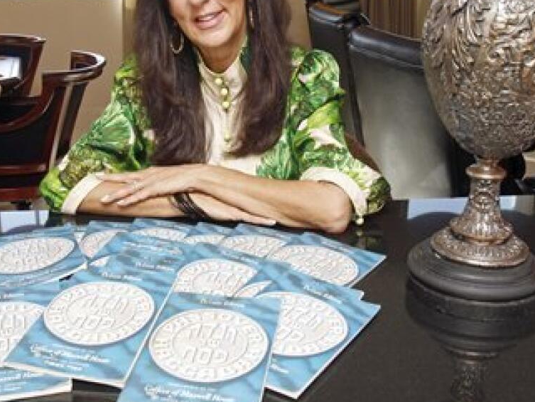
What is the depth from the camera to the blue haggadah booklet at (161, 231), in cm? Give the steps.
Edges: (131, 225), (190, 233)
True span across the view ~ 9.6 cm
Span in pixels = sqrt((190 - 131)**2 + (233 - 225)**2) = 60 px
Focal length ~ 660 px
Distance from the camera = focal length * true span / span in pixels = 660 * 9.6 / 60 = 105.6 cm
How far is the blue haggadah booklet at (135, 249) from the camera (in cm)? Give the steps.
Edges: (103, 245), (184, 257)
True span across the view ~ 11.7 cm
Span in pixels = sqrt((184 - 103)**2 + (257 - 245)**2) = 82 px
Distance from the camera = focal length * true span / span in pixels = 660 * 11.7 / 82 = 94.2 cm
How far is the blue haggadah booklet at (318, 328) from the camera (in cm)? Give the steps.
Edges: (293, 273), (293, 399)
True span across the view ~ 14.4 cm
Span in pixels = 399 - 273 = 126 px
Distance from the camera = focal length * true span / span in pixels = 660 * 14.4 / 126 = 75.4 cm
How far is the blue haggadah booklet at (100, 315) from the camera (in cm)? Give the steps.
Edges: (134, 259), (73, 379)
True span across the view ~ 14.9 cm
Span in pixels = sqrt((134 - 73)**2 + (379 - 259)**2) = 135 px
Distance from the camera = focal length * true span / span in pixels = 660 * 14.9 / 135 = 72.8 cm
